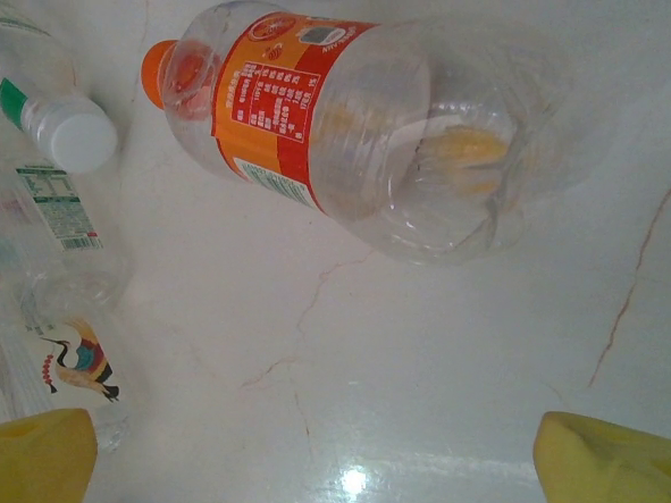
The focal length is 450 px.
Hey, can you tell me whether the white-capped bottle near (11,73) is closer to the camera or farther from it than the barcode label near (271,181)? -> farther
In the wrist camera image, does the barcode label need to be moved right or left to be at the orange cap near (156,61)? -> left
For the white-capped bottle, the stationary target, which direction must the orange cap near (156,61) be moved horizontally in the image? -> left
Relative to the barcode label, is the white-capped bottle up or down in the image? -> up
is the barcode label down or up from the orange cap near (156,61) in the frame -> down
So if the arm pushes the gripper 10 in forward, do the fingertips end up past the orange cap near (156,61) or not? -> yep
